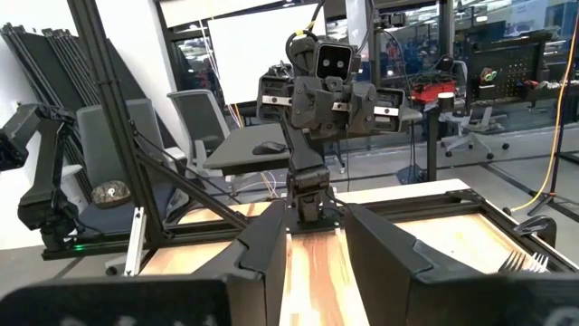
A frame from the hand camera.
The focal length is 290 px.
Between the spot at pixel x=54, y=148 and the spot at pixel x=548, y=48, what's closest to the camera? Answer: The spot at pixel x=54, y=148.
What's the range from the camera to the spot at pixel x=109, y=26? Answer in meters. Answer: 2.93 meters.
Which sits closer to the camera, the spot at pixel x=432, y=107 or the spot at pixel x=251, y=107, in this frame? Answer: The spot at pixel x=432, y=107.
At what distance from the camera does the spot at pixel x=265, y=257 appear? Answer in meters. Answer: 0.06 meters.
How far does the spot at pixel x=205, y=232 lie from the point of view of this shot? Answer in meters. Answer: 0.69 meters.
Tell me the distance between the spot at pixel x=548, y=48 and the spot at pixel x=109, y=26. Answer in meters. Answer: 3.76 meters.
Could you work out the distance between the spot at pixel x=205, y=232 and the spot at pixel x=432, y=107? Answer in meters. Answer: 2.12 meters.
